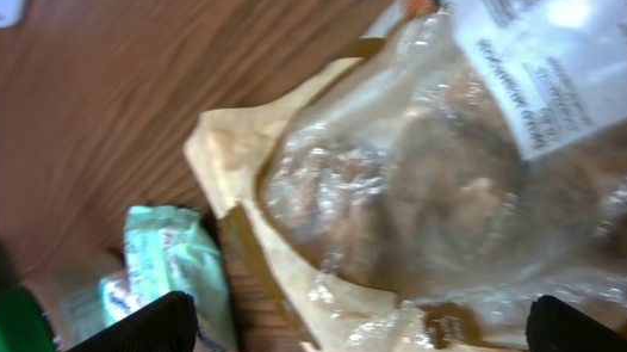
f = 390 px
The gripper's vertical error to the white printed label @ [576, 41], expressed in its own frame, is 6.0 centimeters up.
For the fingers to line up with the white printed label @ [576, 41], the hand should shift 5.5 centimeters to the right.
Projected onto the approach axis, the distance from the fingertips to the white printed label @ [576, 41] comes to 3.4 centimeters.
